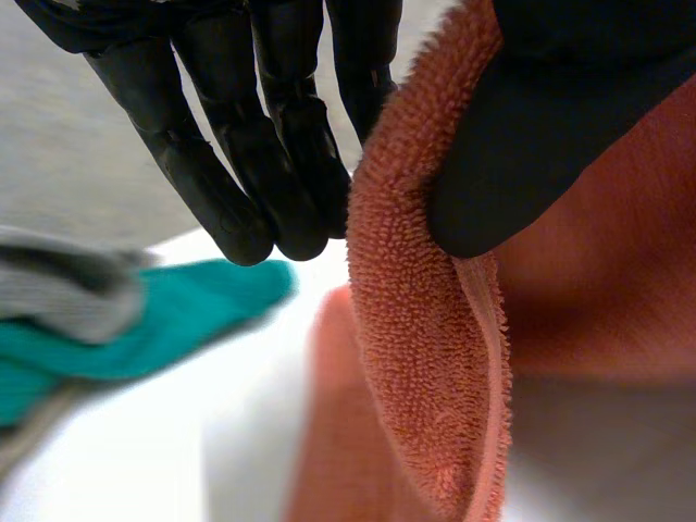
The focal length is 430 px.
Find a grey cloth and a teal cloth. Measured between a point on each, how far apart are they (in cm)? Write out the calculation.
Grey cloth: pixel (60, 287), depth ≈ 25.2 cm
Teal cloth: pixel (164, 315), depth ≈ 30.7 cm
Offset across the image ≈ 4.5 cm
Depth offset = 30.7 − 25.2 = 5.5 cm
Total distance = √(offset across the image² + depth offset²) = √(4.5² + 5.5²) = 7.1 cm
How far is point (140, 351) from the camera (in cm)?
28.6
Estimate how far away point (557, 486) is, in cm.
15.9
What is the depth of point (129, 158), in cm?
53.8
